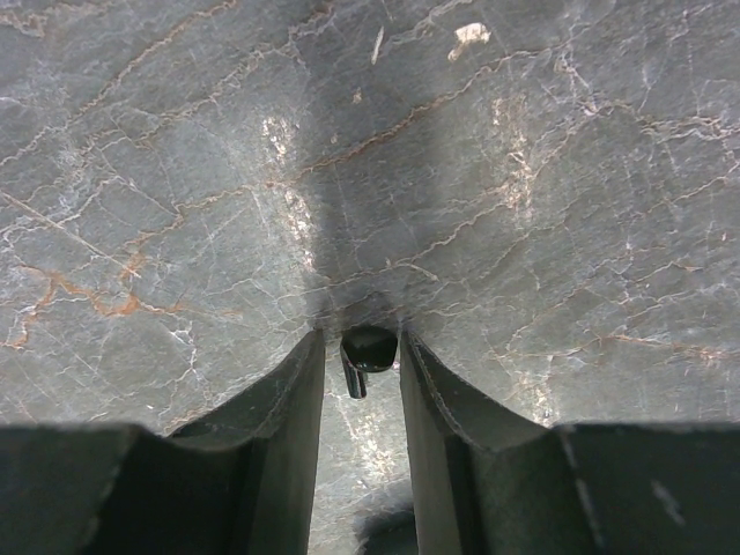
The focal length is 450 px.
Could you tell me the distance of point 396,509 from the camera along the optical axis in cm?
19.0

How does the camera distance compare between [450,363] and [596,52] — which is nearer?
[596,52]

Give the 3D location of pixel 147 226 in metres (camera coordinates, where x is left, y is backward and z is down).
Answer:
(0.068, -0.139, -0.016)

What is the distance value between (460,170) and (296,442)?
0.08m

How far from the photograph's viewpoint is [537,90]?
115 millimetres

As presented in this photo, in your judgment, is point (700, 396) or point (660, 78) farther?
point (700, 396)

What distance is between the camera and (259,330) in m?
0.15

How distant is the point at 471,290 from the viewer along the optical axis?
0.14 meters

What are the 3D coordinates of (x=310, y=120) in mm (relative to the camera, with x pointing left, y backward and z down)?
(16, -122, -43)

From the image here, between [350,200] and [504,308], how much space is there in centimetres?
5.9

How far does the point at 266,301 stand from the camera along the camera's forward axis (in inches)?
5.85

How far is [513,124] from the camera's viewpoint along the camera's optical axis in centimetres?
11.9

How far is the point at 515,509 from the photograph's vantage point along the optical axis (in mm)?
46

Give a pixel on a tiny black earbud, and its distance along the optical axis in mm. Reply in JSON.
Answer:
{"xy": [370, 347], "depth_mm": 147}

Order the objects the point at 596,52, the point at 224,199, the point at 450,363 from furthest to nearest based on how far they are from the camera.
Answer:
the point at 450,363 > the point at 224,199 > the point at 596,52

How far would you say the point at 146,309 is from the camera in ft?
0.50

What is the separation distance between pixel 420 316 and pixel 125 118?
4.11 inches

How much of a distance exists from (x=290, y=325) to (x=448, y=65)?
3.63 inches
